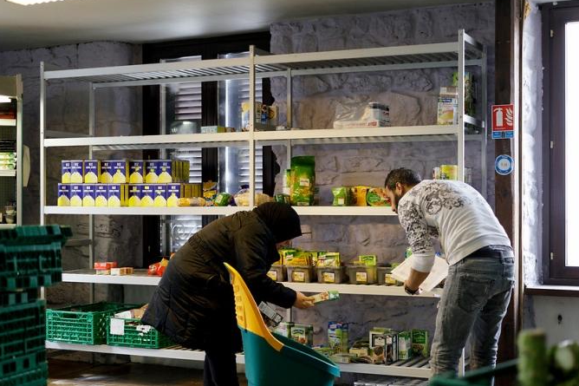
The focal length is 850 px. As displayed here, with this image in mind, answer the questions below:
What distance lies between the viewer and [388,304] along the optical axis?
6.21m

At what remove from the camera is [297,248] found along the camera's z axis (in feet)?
20.6

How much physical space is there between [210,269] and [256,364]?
2.79 ft

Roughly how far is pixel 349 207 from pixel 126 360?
283cm

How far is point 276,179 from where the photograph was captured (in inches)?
264

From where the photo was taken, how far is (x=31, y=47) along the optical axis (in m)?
7.90

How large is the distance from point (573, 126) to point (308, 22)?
2.12 m

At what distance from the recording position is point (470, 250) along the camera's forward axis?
14.5 ft

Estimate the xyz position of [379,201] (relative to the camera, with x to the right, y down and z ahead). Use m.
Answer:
(0.60, 0.06, 5.67)

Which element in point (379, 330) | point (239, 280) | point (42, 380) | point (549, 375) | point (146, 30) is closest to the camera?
point (549, 375)

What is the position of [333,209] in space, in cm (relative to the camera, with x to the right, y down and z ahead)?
(30, 11, 574)

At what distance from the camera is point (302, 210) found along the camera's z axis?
5815mm

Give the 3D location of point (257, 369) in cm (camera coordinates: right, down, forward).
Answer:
(-16, 89, 426)

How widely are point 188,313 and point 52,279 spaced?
1977 mm

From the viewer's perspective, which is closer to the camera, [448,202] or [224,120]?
[448,202]

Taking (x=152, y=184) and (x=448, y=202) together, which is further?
(x=152, y=184)

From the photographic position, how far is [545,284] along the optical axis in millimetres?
6021

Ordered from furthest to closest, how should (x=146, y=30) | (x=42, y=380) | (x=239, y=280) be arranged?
(x=146, y=30), (x=239, y=280), (x=42, y=380)

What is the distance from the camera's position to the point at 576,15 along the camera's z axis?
5981 millimetres

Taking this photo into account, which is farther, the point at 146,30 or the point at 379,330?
the point at 146,30

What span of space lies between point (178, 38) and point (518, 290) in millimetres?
3639

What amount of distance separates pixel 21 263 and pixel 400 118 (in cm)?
385

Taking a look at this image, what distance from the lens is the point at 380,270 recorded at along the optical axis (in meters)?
5.74
